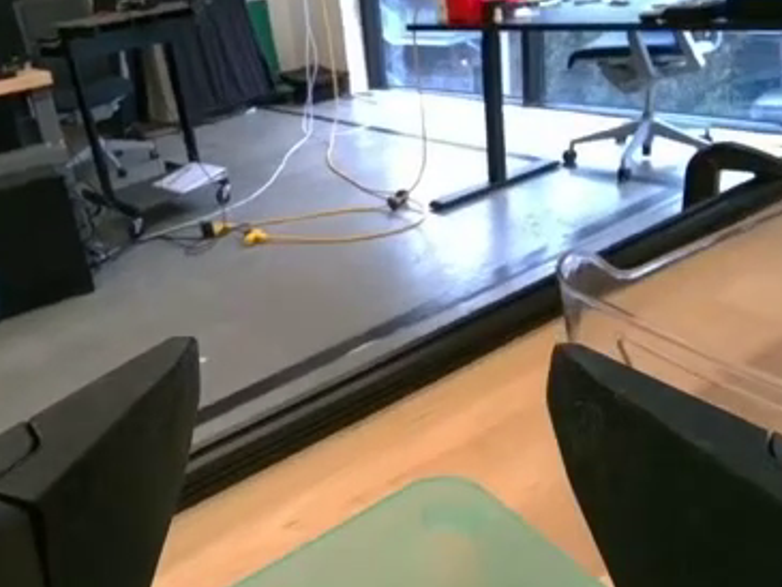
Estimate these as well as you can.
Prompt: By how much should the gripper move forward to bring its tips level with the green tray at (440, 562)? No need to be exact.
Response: 3 inches.

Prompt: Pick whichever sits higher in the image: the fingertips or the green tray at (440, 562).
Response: In the image, the fingertips appear higher than the green tray at (440, 562).

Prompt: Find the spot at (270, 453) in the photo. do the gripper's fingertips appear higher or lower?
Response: The gripper's fingertips are higher in the photo.

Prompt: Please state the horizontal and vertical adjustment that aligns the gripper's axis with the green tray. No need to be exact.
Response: 1 inch right, then 4 inches down.

